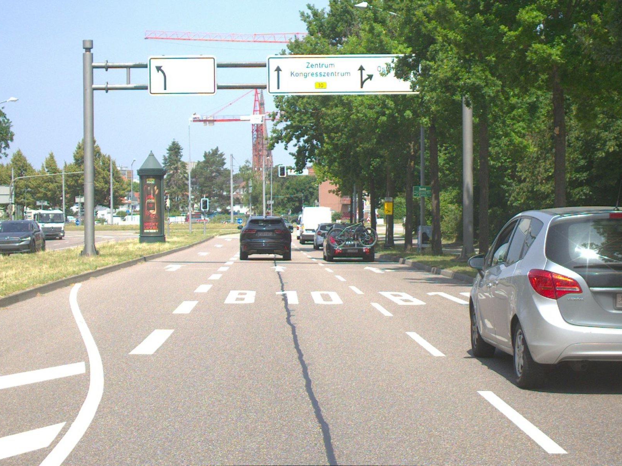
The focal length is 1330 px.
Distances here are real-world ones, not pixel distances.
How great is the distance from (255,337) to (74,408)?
6364 mm

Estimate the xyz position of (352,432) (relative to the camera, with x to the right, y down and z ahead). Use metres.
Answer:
(0.30, 1.40, 9.43)

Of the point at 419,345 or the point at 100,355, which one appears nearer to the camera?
the point at 100,355

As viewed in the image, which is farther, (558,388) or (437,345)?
(437,345)

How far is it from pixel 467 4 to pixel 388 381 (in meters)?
17.5

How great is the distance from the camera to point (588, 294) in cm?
1050

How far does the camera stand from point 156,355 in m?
14.4

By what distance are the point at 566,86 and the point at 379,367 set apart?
16602 millimetres

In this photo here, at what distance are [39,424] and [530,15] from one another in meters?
19.5

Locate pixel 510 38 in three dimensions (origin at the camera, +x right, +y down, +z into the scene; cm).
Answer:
(413, -401, 2760)

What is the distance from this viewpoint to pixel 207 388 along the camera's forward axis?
1179 cm

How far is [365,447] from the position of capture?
8.82 meters

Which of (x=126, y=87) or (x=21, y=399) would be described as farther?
(x=126, y=87)

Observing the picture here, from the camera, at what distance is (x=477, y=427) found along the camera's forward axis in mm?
9720

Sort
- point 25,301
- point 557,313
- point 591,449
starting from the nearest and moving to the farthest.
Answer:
1. point 591,449
2. point 557,313
3. point 25,301

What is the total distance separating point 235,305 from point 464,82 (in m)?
14.8

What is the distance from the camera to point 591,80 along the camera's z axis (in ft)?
89.5

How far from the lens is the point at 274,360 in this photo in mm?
14059

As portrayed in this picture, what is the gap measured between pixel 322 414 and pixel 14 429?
2.35m

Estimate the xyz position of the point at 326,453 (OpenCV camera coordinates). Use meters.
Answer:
(0.10, 1.41, 8.58)

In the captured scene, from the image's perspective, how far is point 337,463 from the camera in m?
8.30

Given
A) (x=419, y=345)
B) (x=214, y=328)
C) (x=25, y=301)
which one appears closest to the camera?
(x=419, y=345)

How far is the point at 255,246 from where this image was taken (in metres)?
48.3
